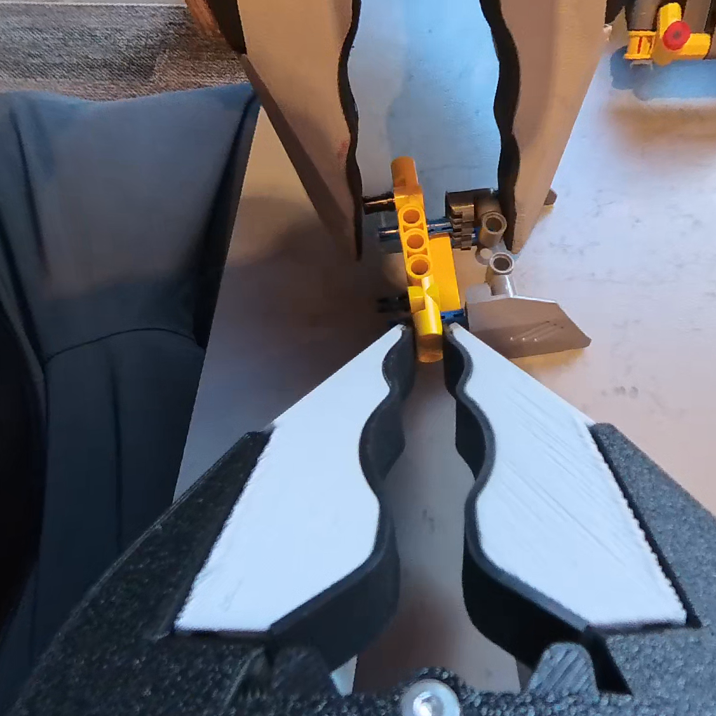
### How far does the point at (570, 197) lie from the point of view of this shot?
17.3 cm.

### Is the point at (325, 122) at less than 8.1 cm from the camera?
Nope.

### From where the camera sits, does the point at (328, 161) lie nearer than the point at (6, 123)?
Yep.

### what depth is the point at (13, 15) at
133.7 cm.

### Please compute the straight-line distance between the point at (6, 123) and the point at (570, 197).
37.8 cm.

